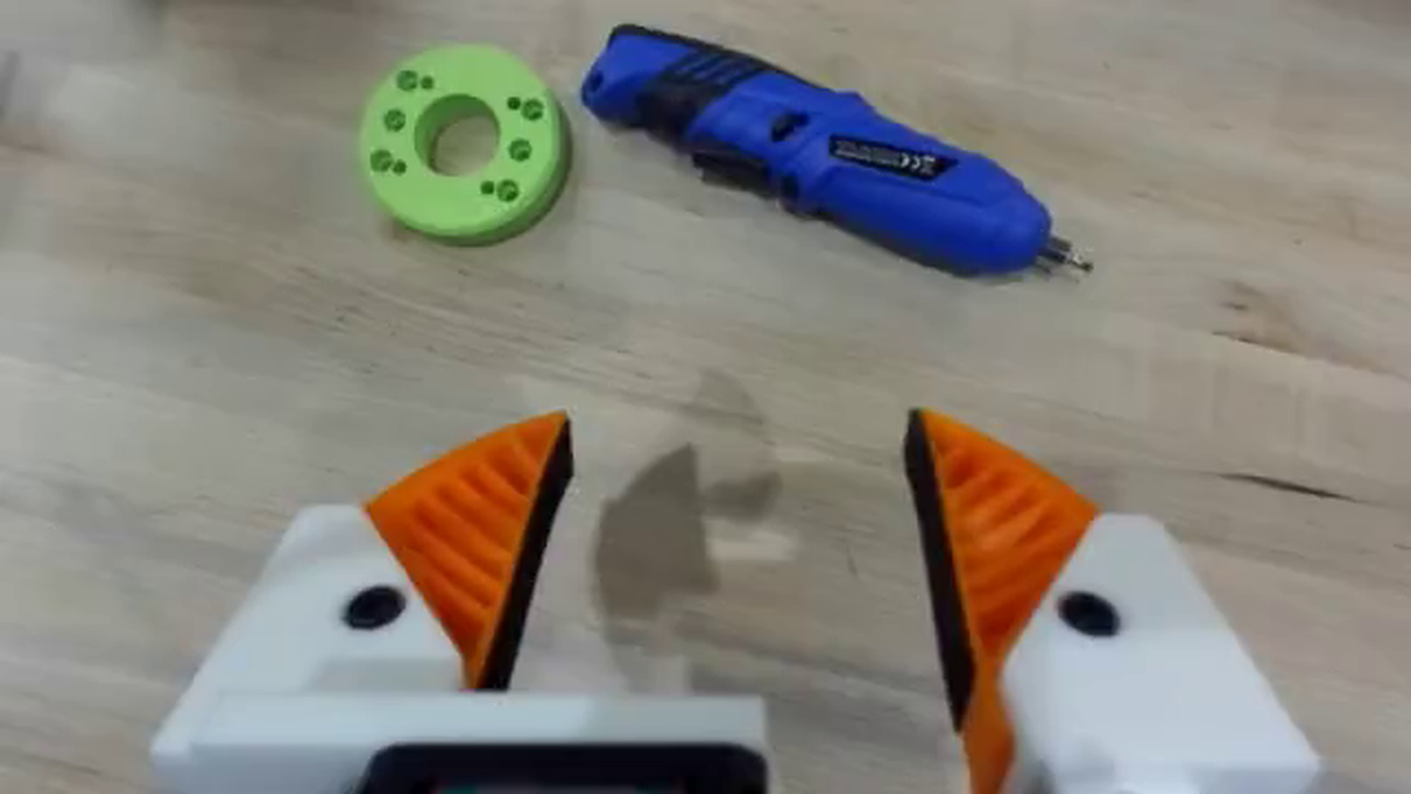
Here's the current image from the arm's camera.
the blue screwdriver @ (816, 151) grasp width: 5.1 centimeters
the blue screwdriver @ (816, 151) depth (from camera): 32.6 centimeters
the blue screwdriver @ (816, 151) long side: 22.2 centimeters
